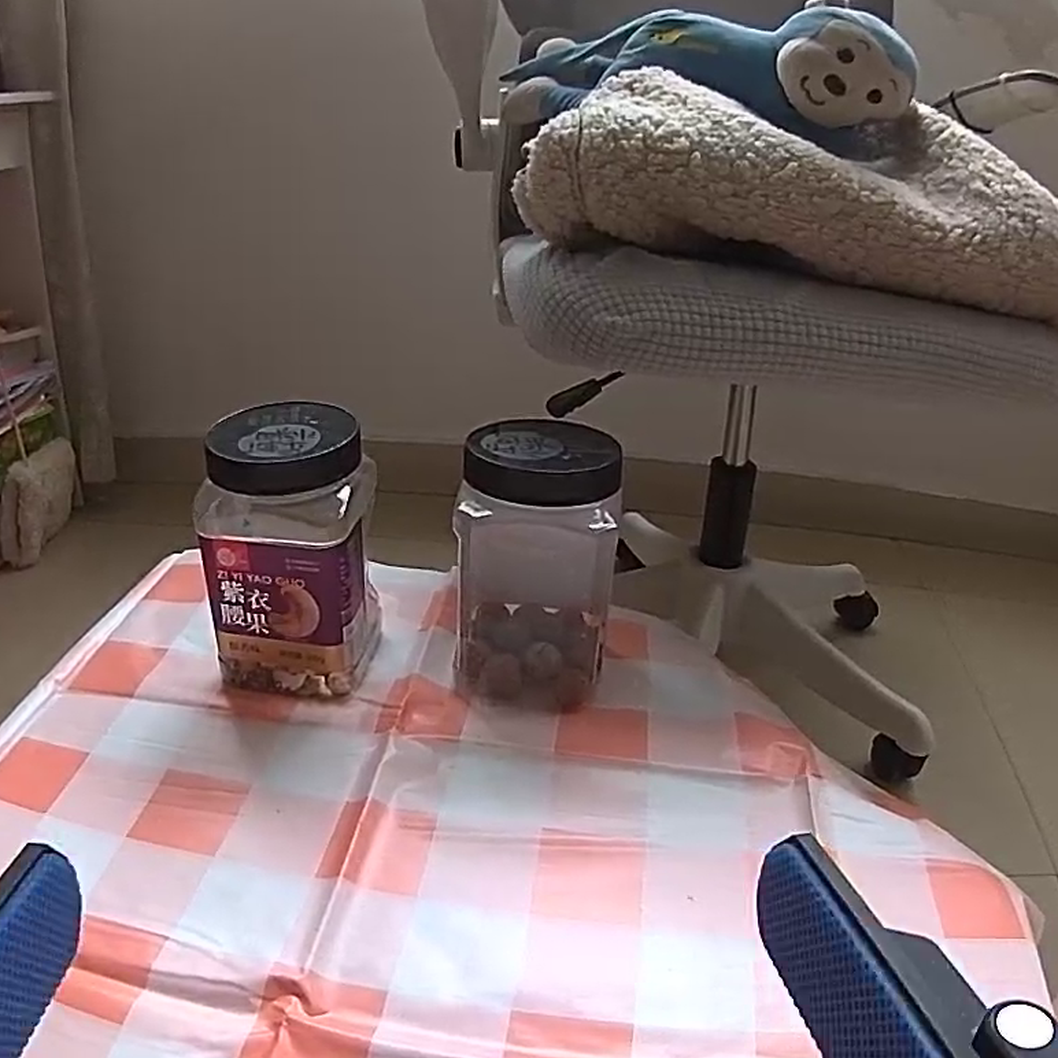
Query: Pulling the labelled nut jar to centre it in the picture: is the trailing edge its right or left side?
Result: left
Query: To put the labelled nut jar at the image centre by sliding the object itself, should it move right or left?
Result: right
